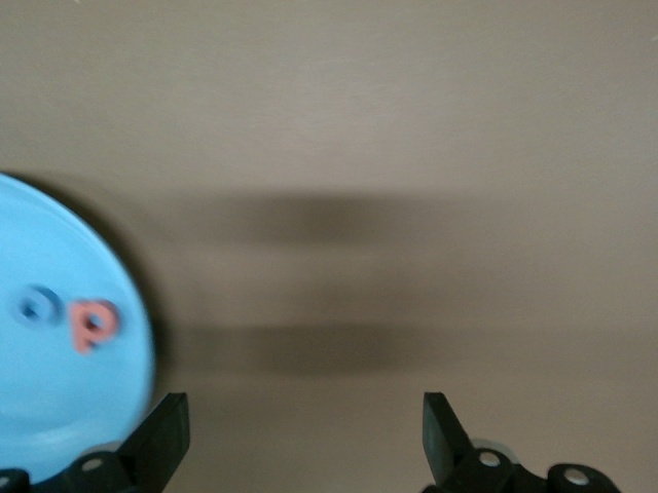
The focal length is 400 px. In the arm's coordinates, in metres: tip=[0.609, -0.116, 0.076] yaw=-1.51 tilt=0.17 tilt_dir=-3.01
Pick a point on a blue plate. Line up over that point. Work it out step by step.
Blue plate: pixel (69, 400)
Where the gripper would land: (313, 317)
Gap right in the picture ≈ -0.151 m
Gap up in the picture ≈ -0.046 m
Picture right, in the arm's axes = (cos(yaw), sin(yaw)) = (cos(-1.51), sin(-1.51)) = (0.061, -0.998)
Picture up, in the arm's axes = (-sin(yaw), cos(yaw)) = (0.998, 0.061)
Move = gap right × picture right + gap up × picture up = -0.151 × (0.061, -0.998) + (-0.046) × (0.998, 0.061) = (-0.055, 0.148) m
Goal = tip + move = (0.609, -0.116) + (-0.055, 0.148) = (0.554, 0.032) m
Distance to move = √((-0.055)² + 0.148²) = 0.158 m
Lined up before moving (within 0.02 m)? 0.158 ≥ 0.02, so no
